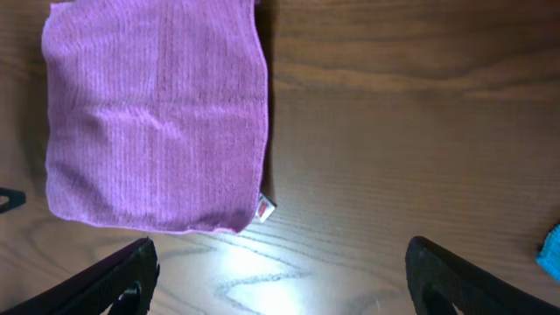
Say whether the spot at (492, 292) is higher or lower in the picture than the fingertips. lower
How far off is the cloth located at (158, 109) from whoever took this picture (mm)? 319
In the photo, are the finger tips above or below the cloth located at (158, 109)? below
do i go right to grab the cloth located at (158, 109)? no
